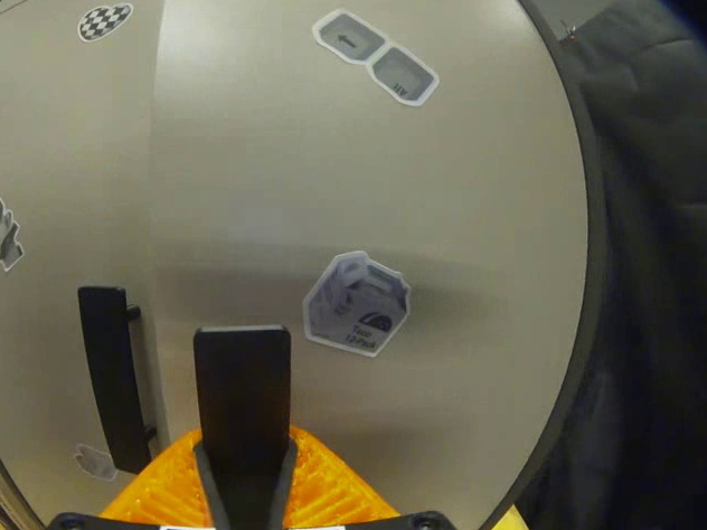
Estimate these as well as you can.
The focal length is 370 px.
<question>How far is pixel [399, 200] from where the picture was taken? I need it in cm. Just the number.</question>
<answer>16.5</answer>
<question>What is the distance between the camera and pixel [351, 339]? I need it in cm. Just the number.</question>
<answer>17.1</answer>
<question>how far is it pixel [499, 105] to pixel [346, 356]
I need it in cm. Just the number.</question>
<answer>17.0</answer>
